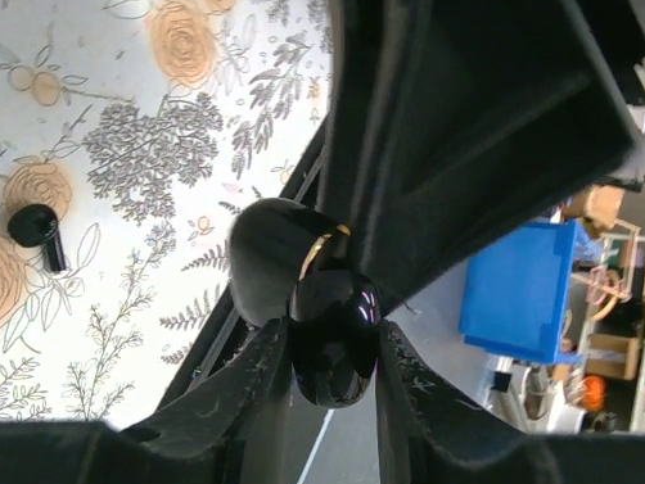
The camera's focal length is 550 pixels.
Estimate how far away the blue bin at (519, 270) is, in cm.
61.5
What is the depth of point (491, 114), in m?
0.131
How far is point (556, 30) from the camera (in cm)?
11.9
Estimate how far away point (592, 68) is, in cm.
11.9
